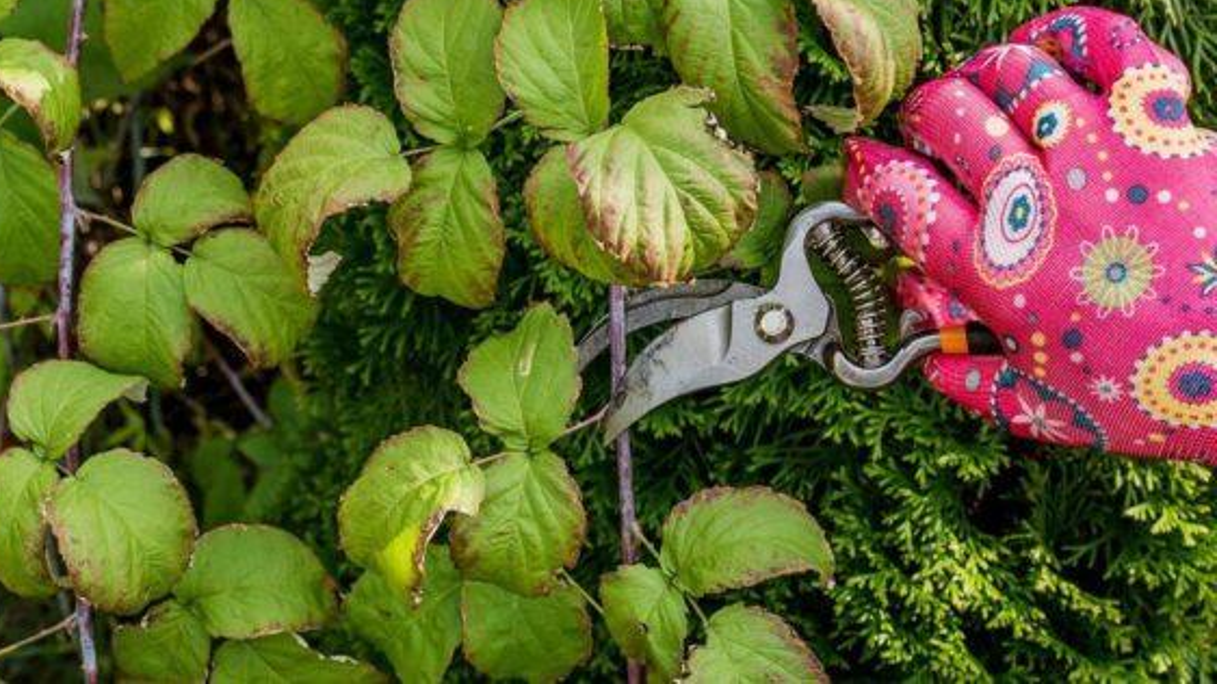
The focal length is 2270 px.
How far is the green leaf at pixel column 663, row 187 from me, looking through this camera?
The depth is 74.7 centimetres.

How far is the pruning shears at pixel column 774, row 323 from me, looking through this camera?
The depth is 84.7 centimetres.

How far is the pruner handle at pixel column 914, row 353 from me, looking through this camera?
The depth is 83.6 centimetres.

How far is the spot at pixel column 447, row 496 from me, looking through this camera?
The depth is 81.1 centimetres.

